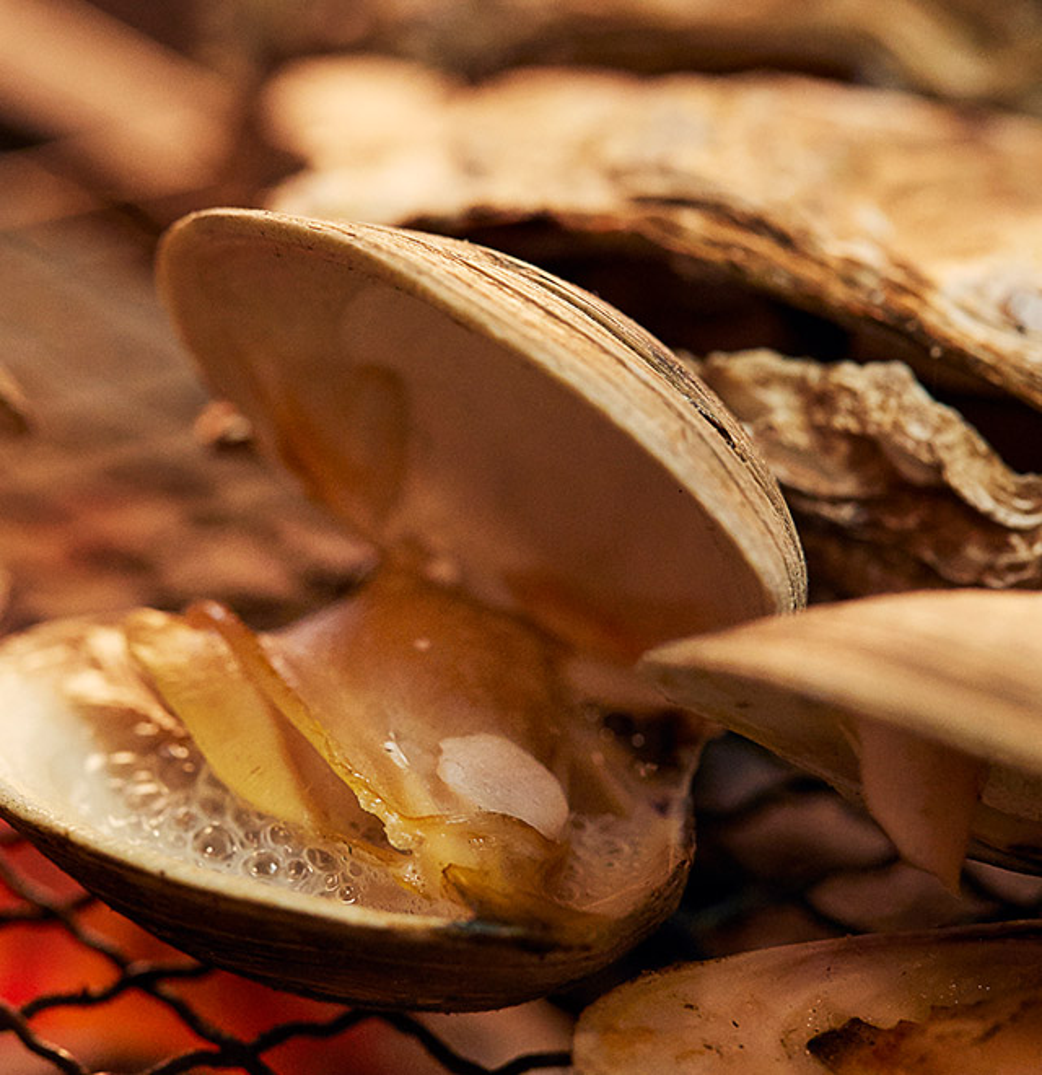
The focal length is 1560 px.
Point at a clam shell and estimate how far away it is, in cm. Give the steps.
Location: (487, 421)
Opposite edges: (165, 245), (800, 596)
Span in pixels = √((800 - 165)² + (596 - 245)²) = 726 px
Real span ≈ 7.3 cm
Distance = focal length × real span / span in pixels = 1560 × 7.3 / 726 = 15.7 cm
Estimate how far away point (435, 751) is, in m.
0.15
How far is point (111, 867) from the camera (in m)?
0.13
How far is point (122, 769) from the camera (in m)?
0.16
